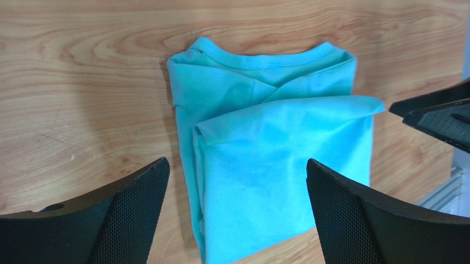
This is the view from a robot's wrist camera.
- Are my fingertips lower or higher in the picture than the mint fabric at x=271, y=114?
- lower
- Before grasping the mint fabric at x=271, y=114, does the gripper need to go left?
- no
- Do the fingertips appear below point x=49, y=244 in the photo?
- no
